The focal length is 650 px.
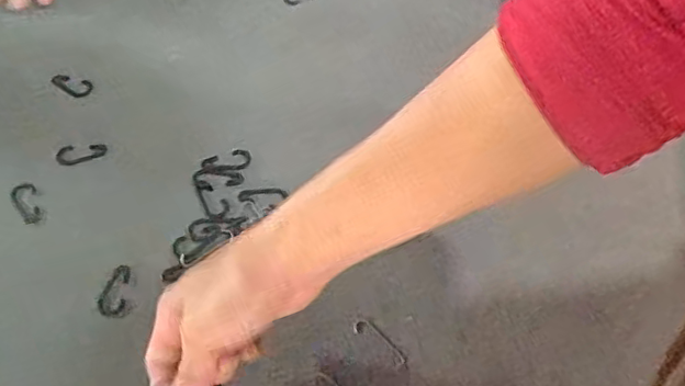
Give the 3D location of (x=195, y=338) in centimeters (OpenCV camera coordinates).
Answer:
(-7.1, 7.1, 31.5)

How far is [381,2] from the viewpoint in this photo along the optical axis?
618 mm

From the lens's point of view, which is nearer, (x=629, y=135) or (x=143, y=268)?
(x=629, y=135)

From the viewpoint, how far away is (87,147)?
1.634ft

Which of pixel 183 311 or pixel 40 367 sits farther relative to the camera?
pixel 40 367

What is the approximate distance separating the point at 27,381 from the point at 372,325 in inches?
8.49

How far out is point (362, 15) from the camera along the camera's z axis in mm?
609

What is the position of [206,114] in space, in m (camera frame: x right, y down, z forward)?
(-0.110, -0.064, 0.524)

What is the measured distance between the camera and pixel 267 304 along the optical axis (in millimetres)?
312

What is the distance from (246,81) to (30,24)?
7.69 inches

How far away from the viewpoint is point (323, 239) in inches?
12.09

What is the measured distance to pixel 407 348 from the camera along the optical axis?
0.42 m

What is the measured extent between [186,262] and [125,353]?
73 mm

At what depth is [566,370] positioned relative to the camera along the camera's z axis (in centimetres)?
41.5

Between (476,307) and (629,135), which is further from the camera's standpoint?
(476,307)

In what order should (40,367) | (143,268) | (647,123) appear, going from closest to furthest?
(647,123) < (40,367) < (143,268)

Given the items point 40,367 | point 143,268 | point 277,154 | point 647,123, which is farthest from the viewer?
point 277,154

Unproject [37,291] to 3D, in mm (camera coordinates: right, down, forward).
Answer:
(-202, 65, 429)

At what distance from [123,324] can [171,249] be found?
60mm

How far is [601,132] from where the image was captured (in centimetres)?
29.3

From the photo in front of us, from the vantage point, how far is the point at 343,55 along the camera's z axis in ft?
1.89

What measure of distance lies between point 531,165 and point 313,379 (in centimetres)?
19.5

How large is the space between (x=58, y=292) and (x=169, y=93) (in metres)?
0.19
